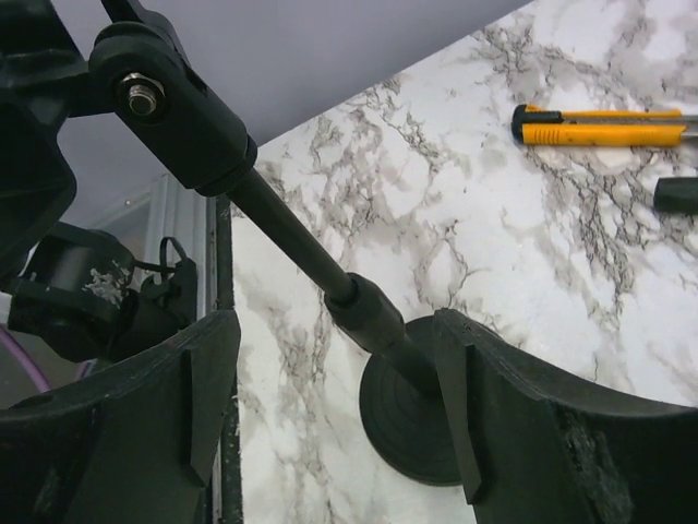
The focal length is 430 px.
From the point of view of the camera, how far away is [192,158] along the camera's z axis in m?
0.10

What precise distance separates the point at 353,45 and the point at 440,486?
1.584ft

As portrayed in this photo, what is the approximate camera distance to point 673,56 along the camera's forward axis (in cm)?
35.6

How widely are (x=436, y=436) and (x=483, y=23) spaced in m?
0.50

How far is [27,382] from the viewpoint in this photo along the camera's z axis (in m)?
0.47

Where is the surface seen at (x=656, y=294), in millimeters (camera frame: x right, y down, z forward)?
(190, 19, 264)

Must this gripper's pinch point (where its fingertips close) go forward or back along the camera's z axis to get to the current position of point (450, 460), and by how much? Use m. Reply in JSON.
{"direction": "forward", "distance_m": 0.102}

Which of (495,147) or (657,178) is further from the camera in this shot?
(495,147)

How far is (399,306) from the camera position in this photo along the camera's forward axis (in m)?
0.34

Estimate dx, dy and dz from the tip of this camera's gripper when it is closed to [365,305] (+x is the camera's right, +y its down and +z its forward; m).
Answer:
(0.012, -0.003, 0.024)

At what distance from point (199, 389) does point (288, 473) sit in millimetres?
219

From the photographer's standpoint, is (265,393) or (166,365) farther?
(265,393)

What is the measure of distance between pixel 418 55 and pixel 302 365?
42.1 cm

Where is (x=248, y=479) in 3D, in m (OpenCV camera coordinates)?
(-0.076, 0.157, 0.310)

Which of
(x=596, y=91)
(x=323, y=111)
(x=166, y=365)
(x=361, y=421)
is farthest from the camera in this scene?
(x=323, y=111)

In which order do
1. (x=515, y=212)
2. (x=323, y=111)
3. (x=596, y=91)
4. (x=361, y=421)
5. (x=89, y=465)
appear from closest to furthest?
(x=89, y=465) < (x=361, y=421) < (x=515, y=212) < (x=596, y=91) < (x=323, y=111)

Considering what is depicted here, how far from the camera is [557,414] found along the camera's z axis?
0.207 feet

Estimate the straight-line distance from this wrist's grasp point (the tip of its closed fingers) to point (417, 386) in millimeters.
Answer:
134

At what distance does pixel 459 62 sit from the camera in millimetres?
470

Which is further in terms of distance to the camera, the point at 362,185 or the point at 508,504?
the point at 362,185

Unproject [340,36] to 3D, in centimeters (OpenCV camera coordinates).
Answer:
(-1.3, -27.3, 51.0)

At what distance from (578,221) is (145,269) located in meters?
0.42

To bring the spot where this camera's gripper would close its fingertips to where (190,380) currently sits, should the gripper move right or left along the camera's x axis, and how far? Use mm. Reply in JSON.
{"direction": "left", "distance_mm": 34}

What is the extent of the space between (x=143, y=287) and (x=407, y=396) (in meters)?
0.33

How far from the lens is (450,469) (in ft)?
0.82

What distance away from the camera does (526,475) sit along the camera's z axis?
0.07m

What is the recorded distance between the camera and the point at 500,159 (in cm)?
37.3
